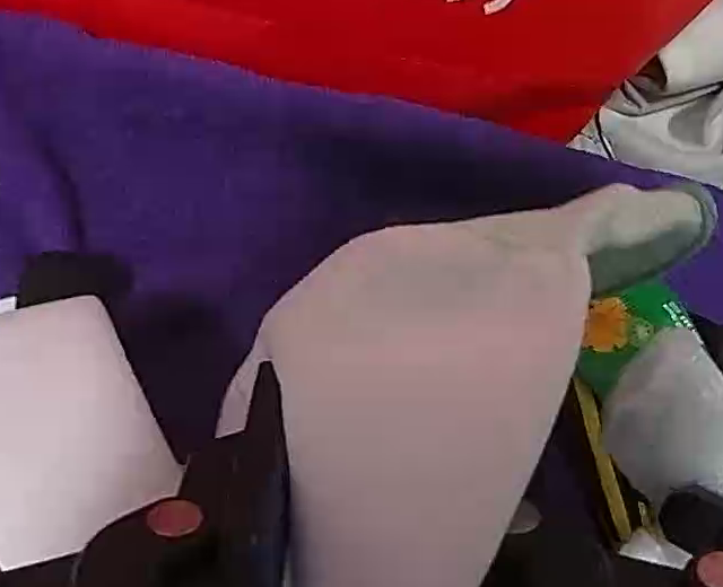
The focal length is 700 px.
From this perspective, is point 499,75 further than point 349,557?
Yes

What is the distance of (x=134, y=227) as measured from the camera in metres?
0.188

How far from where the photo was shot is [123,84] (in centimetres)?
17.5

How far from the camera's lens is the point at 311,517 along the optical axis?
9.6 centimetres

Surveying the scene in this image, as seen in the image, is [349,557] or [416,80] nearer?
[349,557]

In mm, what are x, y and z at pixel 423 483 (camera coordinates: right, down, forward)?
(8, 26, 93)

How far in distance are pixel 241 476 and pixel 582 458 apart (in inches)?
5.77

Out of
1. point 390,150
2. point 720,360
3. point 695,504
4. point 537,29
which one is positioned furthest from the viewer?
point 720,360

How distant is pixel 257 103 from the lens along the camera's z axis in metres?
0.191

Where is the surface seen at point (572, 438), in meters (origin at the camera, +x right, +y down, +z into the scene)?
(0.067, 0.047, 0.212)

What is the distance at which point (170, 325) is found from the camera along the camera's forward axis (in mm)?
185

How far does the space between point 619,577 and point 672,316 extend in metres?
0.157

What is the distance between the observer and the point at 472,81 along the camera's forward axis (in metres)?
0.205

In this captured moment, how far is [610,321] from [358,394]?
13.9 centimetres

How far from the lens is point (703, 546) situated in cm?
16.1

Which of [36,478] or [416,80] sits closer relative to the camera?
[36,478]

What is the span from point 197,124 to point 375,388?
0.118 m

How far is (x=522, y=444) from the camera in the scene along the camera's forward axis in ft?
0.304

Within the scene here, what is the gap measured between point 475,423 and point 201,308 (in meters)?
0.114

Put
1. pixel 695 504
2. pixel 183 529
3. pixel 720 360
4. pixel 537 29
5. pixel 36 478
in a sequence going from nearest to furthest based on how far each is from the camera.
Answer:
pixel 183 529, pixel 36 478, pixel 695 504, pixel 537 29, pixel 720 360

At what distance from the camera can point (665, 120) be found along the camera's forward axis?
26.8 centimetres

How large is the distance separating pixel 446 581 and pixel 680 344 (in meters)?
0.136

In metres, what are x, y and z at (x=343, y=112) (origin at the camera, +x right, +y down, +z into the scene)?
(-0.005, -0.053, 0.201)
